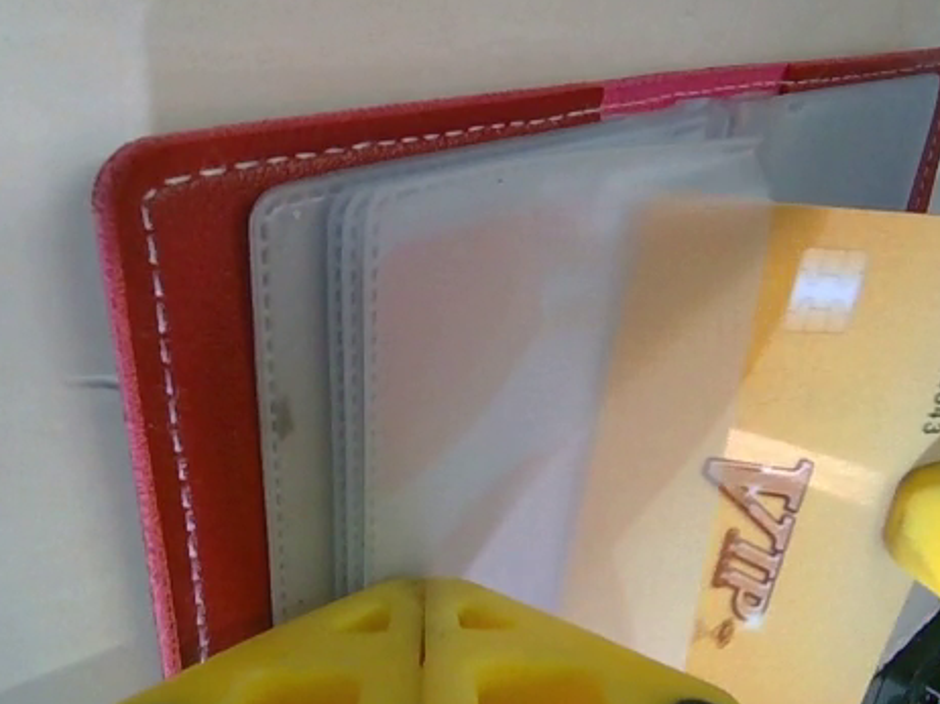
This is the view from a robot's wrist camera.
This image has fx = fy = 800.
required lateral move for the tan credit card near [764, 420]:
Right.
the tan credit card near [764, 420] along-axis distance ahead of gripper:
1.3 inches.
